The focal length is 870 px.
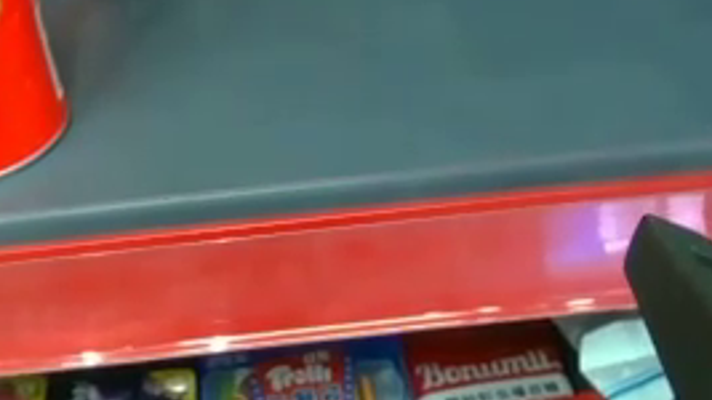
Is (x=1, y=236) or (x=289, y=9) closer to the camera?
(x=1, y=236)

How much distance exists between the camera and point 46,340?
9.60 inches

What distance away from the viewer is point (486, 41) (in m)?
0.325

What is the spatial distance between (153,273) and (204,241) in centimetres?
1.7

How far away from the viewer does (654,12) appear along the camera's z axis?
342mm

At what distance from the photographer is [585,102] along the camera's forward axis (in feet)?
0.965

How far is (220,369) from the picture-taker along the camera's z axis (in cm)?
66.4

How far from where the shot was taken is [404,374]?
0.676 m

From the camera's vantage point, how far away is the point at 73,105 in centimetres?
29.1

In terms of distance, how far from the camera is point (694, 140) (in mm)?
276

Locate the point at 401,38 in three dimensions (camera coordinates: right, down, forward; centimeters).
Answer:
(1.5, -5.7, 32.5)

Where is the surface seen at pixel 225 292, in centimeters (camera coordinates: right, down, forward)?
(-3.8, 2.7, 24.9)

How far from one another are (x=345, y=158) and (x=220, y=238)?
0.047m

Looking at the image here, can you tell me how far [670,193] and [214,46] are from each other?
0.533ft

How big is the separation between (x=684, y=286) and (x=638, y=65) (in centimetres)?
21.1

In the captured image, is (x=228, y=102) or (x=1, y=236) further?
(x=228, y=102)

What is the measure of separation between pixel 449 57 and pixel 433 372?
0.410m

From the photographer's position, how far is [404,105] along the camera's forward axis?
11.50 inches

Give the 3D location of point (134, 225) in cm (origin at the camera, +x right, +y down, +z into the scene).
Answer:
(-6.4, 0.7, 24.7)

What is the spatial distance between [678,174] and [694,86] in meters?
0.047
